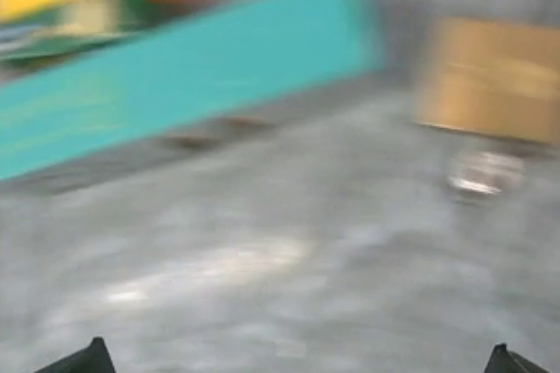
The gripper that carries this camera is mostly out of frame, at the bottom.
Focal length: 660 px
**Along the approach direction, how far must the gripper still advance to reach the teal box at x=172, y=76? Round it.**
6 inches

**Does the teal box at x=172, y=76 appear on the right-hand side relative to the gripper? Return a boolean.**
False

